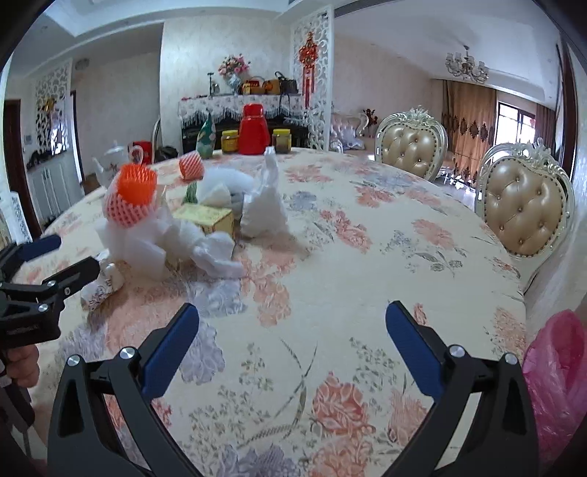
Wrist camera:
(1) Identify the one closer to the camera: the surface at (325, 131) or the surface at (368, 160).
(A) the surface at (368, 160)
(B) the surface at (325, 131)
Solution: A
(2) Report the depth value at the surface at (364, 273).
(A) 39.0 cm
(B) 27.7 cm
Solution: B
(3) Quick check: how far is the surface at (364, 273) from the surface at (325, 131)?
(A) 250.2 cm
(B) 350.5 cm
Solution: A
